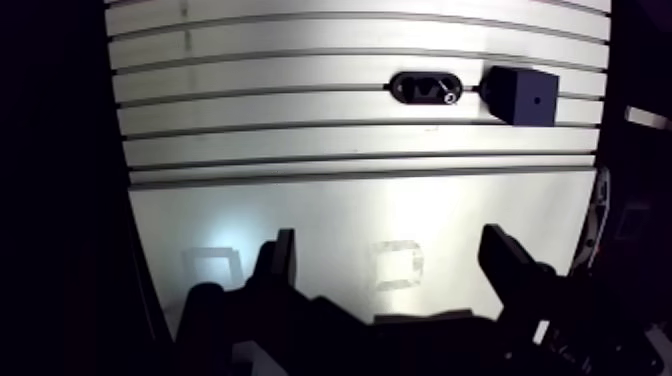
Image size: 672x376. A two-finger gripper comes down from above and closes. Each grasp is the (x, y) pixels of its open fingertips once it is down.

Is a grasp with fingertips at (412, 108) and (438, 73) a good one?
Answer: No

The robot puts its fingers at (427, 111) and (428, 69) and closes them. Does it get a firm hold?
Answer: Yes

